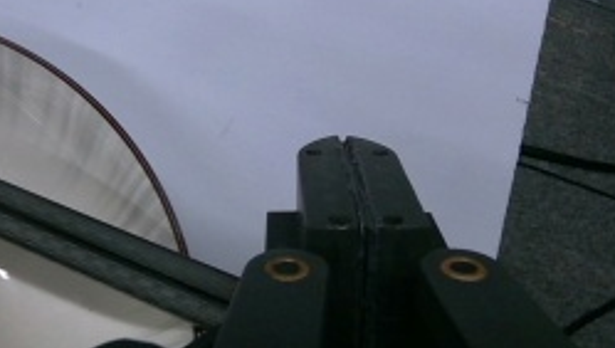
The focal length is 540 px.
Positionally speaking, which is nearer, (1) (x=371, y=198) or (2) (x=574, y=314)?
(1) (x=371, y=198)

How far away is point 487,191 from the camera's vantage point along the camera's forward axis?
0.544 ft

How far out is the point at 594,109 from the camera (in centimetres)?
96.4

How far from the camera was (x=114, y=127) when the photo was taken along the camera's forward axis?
0.409 ft

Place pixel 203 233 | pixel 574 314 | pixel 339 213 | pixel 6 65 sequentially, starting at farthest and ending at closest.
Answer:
pixel 574 314
pixel 203 233
pixel 6 65
pixel 339 213

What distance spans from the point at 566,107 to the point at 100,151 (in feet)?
3.23

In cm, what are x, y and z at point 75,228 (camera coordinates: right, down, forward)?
(-4.0, 0.9, 9.2)

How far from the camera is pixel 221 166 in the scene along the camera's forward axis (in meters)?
0.16

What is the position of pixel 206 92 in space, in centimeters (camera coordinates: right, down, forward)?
(-3.1, -2.5, 16.5)

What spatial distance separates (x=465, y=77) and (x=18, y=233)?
0.465 ft

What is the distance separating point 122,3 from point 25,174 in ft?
0.23

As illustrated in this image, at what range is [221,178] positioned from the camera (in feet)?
0.51

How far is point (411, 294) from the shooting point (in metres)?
0.08

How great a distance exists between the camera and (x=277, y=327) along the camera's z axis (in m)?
0.06

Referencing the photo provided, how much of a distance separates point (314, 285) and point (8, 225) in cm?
5.9

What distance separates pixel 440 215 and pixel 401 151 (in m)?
0.02

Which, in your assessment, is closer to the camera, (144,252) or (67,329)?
(144,252)

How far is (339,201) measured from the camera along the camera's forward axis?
0.293 ft

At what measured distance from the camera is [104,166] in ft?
0.41

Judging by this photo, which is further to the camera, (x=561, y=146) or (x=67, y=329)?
(x=561, y=146)

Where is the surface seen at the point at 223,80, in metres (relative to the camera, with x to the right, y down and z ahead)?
(-0.026, -0.030, 0.167)

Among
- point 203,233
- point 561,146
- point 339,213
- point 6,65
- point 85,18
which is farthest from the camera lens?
point 561,146

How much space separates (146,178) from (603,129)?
1.00 m
